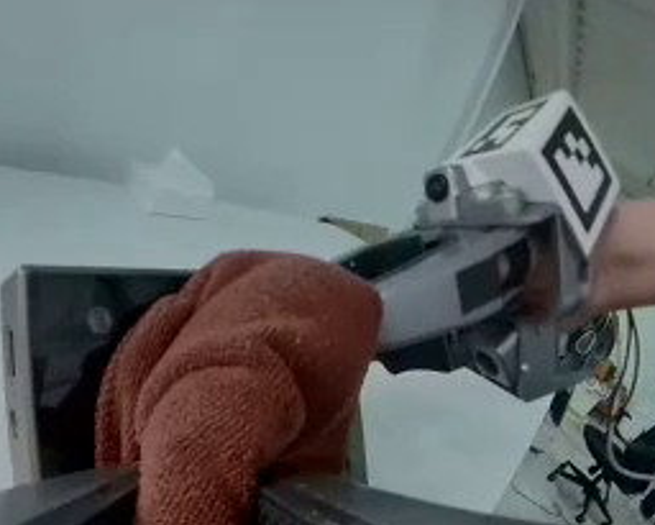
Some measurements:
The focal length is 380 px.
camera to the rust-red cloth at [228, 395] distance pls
8.1 cm
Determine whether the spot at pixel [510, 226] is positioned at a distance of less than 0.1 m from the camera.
no
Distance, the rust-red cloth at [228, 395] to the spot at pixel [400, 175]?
160.8 cm
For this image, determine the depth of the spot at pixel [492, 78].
186.1 cm
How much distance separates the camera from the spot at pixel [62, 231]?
33.2 cm
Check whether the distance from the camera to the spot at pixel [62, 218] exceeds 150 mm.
yes
